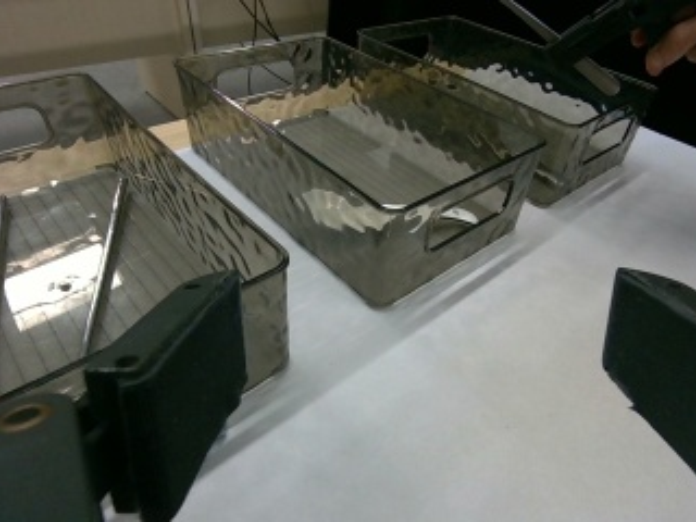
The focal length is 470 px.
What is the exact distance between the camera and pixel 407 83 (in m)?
0.400

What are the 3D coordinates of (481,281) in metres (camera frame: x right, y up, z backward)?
(0.092, -0.014, -0.317)

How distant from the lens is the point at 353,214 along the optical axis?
0.881ft

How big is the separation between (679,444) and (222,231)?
22.9cm

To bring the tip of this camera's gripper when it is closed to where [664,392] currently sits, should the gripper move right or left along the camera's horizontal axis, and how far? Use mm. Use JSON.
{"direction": "right", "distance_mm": 35}

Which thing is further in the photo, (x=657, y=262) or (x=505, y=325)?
(x=657, y=262)

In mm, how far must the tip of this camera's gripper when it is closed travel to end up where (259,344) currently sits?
138

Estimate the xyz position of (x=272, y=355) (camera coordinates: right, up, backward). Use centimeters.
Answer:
(-3.7, -4.8, -24.4)

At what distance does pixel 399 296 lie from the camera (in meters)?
0.297

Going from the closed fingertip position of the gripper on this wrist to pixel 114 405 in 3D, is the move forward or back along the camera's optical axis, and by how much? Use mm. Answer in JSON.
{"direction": "back", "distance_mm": 48}

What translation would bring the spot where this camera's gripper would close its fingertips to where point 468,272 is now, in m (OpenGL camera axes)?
(0.065, -0.001, -0.212)

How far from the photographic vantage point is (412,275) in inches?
11.51

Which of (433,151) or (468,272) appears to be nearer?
(468,272)

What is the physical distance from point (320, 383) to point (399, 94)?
274mm

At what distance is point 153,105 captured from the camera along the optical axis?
1982 millimetres

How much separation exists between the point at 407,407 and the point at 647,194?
1.082 feet

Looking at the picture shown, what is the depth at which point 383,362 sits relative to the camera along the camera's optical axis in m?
0.265

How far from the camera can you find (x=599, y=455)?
224mm

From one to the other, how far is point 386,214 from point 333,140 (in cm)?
23.2

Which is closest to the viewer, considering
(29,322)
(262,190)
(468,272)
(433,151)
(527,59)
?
(29,322)

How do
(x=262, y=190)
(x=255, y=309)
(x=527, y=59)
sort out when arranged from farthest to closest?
(x=527, y=59)
(x=262, y=190)
(x=255, y=309)

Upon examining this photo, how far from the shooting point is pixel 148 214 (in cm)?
35.3

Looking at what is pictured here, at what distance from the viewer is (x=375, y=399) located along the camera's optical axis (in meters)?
0.247

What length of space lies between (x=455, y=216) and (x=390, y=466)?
0.194 metres

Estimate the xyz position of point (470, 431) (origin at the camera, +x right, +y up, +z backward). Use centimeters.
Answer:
(6.2, -8.6, -23.3)

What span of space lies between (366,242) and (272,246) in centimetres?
6.6
